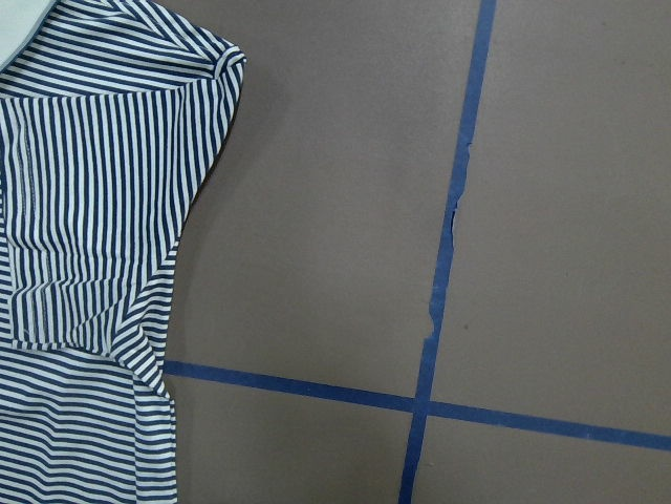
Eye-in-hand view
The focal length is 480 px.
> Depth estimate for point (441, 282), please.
The camera is 32.0 cm from point (441, 282).
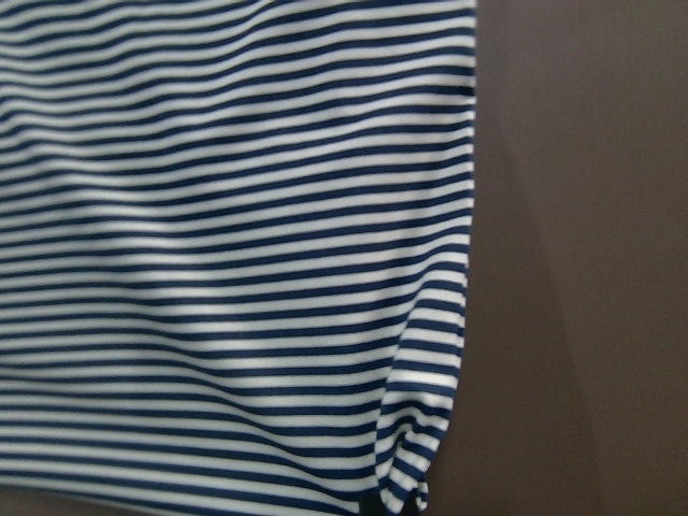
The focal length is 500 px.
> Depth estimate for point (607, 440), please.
The camera is 17.5 cm from point (607, 440).
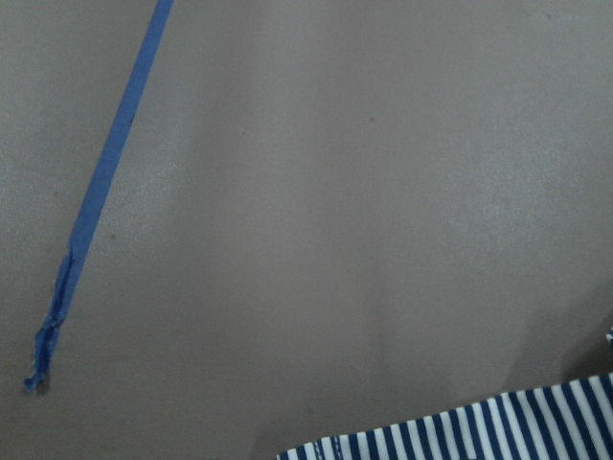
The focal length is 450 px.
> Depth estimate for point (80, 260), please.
The camera is 19.0 cm from point (80, 260).
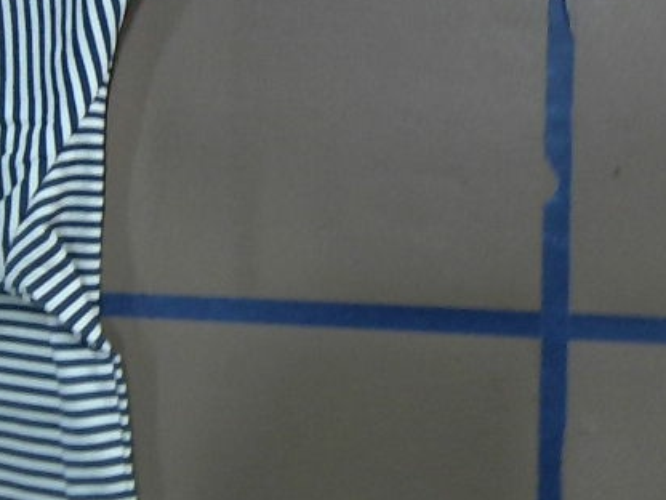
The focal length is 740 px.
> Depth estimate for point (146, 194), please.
The camera is 29.1 cm from point (146, 194).
